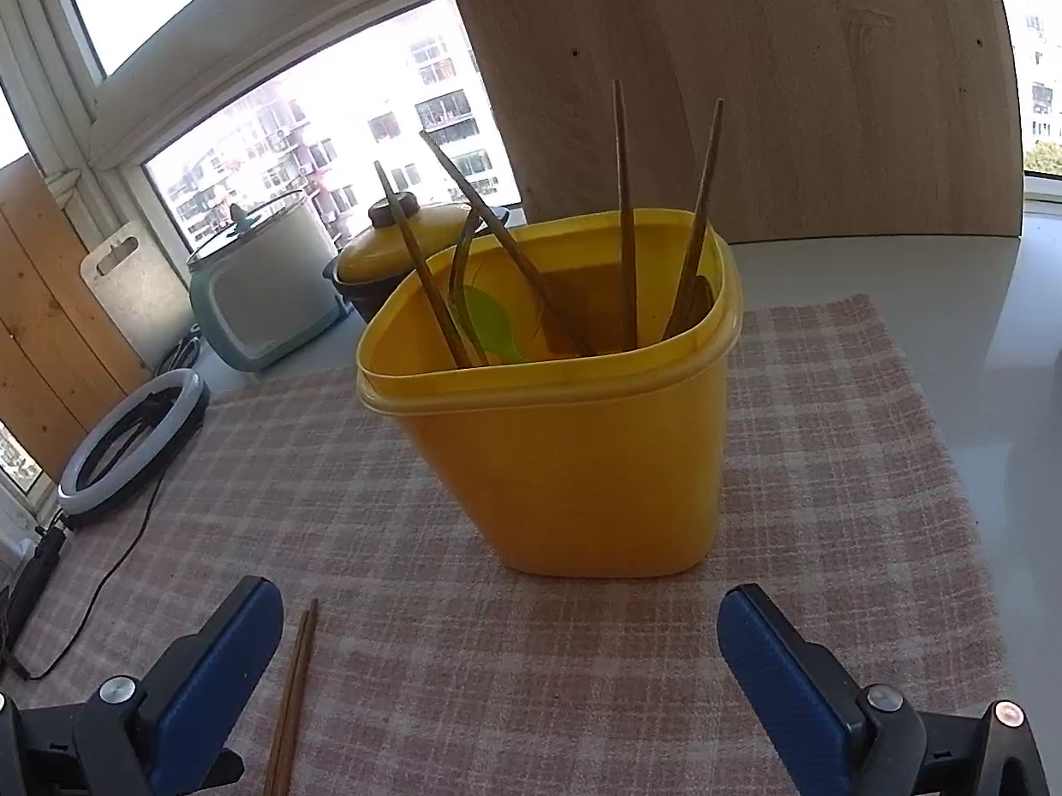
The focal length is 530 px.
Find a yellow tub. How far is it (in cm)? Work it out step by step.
Location: (588, 467)
Endpoints: (359, 393), (724, 393)
Span in pixels = 724 - 359 = 365 px
True span ≈ 12.9 cm
Distance from the camera = focal length × true span / span in pixels = 530 × 12.9 / 365 = 18.7 cm
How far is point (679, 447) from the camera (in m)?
0.172
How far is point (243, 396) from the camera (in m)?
0.539
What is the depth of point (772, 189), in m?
0.406
